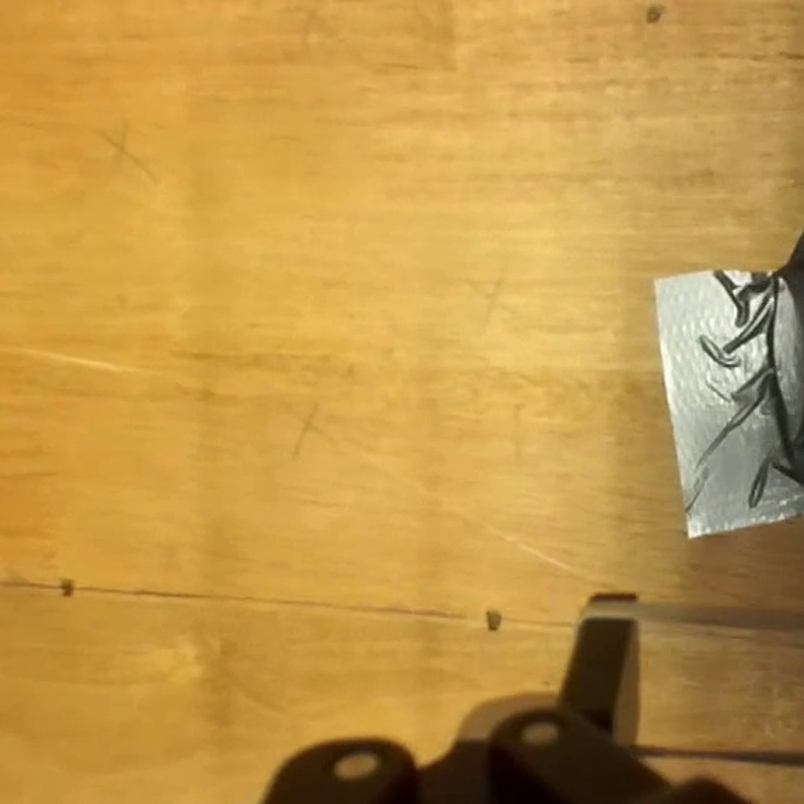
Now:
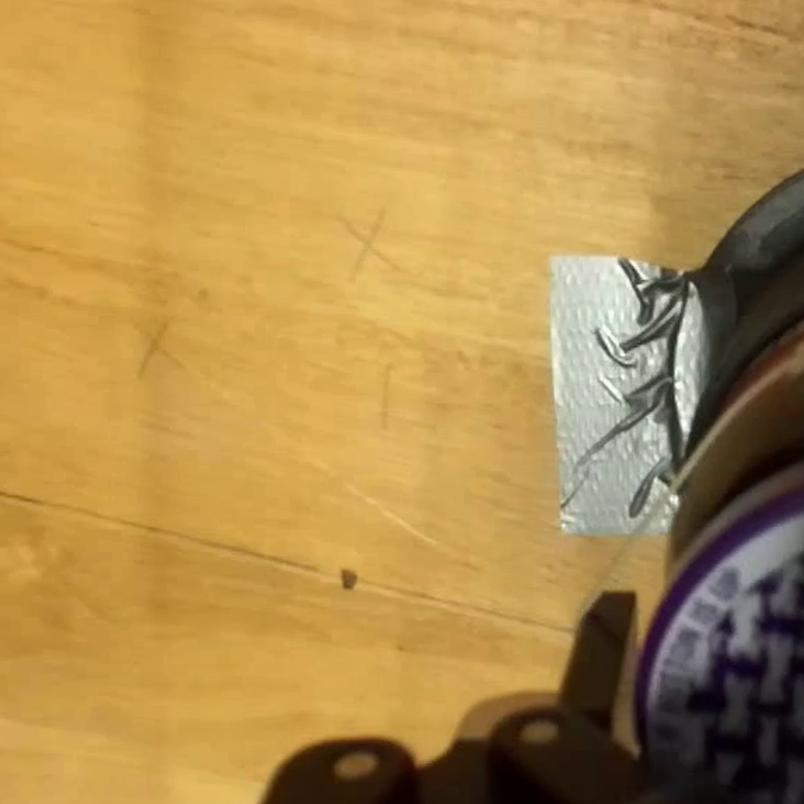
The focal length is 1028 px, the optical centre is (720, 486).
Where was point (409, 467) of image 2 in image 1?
[543, 498]
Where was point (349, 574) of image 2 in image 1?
[493, 616]
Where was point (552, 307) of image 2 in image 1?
[659, 325]
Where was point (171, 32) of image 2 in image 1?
[318, 150]
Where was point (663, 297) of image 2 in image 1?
[756, 297]
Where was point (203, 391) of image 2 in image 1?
[352, 460]
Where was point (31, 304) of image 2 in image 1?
[197, 408]
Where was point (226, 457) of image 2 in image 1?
[374, 519]
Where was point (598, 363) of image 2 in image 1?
[705, 368]
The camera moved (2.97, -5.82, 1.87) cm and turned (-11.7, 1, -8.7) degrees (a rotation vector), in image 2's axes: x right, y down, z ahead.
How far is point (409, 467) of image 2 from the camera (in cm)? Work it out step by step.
Same point in image 1: (543, 498)
Lens distortion: small
Corrected for the turn = (543, 498) rotated by (11.7, -1, 8.7) degrees = (537, 257)
Shift in y = 257 − 467 = -210 px
Pixels from centre = 257 − 486 = -229 px
Depth = (focal length × move down − pixels from centre × move ahead) / shift = (1028 × (-5.82) − (-229) × 1.87) / (-210) = (-5982.96 − (-428.23)) / (-210) = -5554.73 / (-210) = 26.5 cm
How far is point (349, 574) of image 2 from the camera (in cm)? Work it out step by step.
Same point in image 1: (493, 616)
Lens distortion: small
Corrected for the turn = (493, 616) rotated by (11.7, -1, 8.7) degrees = (473, 369)
Shift in y = 369 − 574 = -205 px
Pixels from centre = 369 − 486 = -117 px
Depth = (focal length × move down − pixels from centre × move ahead) / shift = (1028 × (-5.82) − (-117) × 1.87) / (-205) = (-5982.96 − (-218.79)) / (-205) = -5764.17 / (-205) = 28.1 cm
